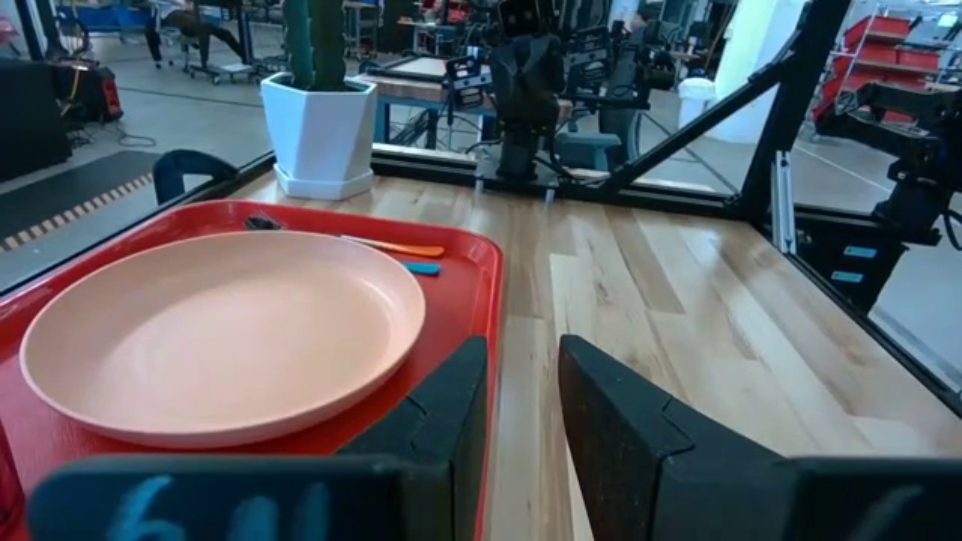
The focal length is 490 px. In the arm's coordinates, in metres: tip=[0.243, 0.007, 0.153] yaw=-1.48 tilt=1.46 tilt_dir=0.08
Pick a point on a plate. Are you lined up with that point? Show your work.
Plate: at (235, 332)
Where the gripper would land, going straight down: below the picture
Offset right in the picture ≈ -0.185 m
Offset up in the picture ≈ 0.219 m
Picture right, in the arm's axes = (cos(yaw), sin(yaw)) = (cos(-1.48), sin(-1.48)) = (0.091, -0.996)
Picture up, in the arm's axes = (-sin(yaw), cos(yaw)) = (0.996, 0.091)
Move = offset right × picture right + offset up × picture up = -0.185 × (0.091, -0.996) + 0.219 × (0.996, 0.091) = (0.201, 0.204) m
Goal = tip + move = (0.243, 0.007) + (0.201, 0.204) = (0.444, 0.211) m
Length of the move = √(0.201² + 0.204²) = 0.286 m
Lined up (within 0.02 m)? 0.286 ≥ 0.02, so no
